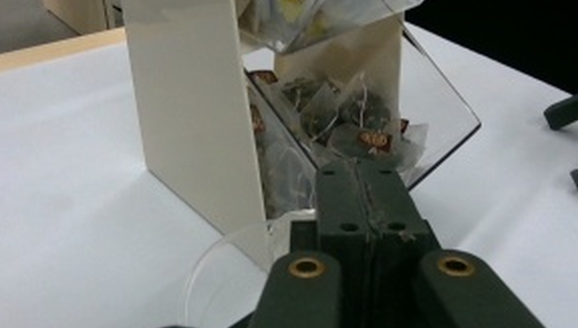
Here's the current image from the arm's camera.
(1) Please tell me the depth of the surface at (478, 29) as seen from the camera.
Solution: approx. 31.1 in
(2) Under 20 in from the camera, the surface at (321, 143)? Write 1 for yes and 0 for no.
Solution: 1
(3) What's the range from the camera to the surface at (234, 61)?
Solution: approx. 7.6 in
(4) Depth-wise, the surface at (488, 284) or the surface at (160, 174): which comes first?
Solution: the surface at (488, 284)
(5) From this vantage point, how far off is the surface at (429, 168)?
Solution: approx. 8.9 in
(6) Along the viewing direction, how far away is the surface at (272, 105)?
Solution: approx. 7.7 in
